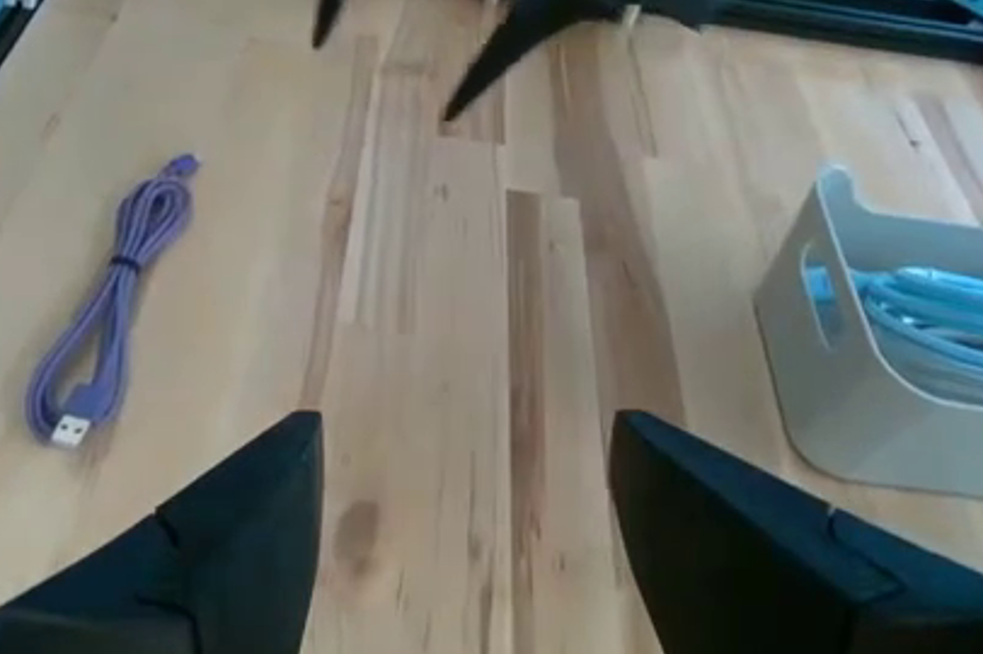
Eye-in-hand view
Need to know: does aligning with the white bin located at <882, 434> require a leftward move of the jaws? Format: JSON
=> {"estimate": false}
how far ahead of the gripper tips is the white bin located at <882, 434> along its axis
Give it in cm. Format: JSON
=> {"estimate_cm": 20.2}
